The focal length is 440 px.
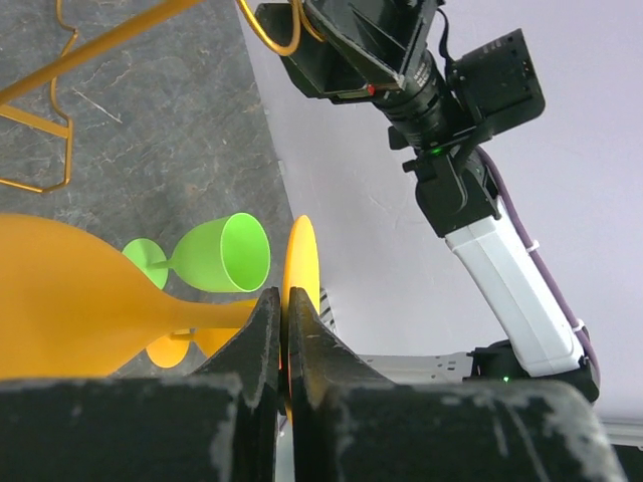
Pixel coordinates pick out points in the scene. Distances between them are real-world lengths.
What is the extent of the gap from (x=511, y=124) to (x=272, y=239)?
0.507 metres

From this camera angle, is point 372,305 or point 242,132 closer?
point 242,132

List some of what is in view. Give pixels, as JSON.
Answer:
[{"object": "yellow wine glass", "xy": [12, 301]}]

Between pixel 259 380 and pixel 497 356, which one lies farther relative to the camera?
pixel 497 356

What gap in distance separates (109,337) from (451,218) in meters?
0.323

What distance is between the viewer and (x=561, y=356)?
43.7cm

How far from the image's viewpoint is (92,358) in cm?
15.0

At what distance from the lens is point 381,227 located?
84.4 cm

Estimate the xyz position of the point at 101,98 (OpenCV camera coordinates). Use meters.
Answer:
(-0.269, -0.174, 0.512)

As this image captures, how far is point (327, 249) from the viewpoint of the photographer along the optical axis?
0.904m

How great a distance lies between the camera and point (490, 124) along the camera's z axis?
36.6 cm

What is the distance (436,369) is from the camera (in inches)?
20.54

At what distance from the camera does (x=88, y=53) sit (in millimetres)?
299

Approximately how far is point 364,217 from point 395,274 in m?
0.128

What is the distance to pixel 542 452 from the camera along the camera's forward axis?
0.103ft

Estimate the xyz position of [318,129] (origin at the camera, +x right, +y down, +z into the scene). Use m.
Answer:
(-0.006, -0.216, 0.838)

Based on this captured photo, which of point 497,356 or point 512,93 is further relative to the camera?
point 497,356

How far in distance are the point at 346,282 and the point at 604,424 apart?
510mm
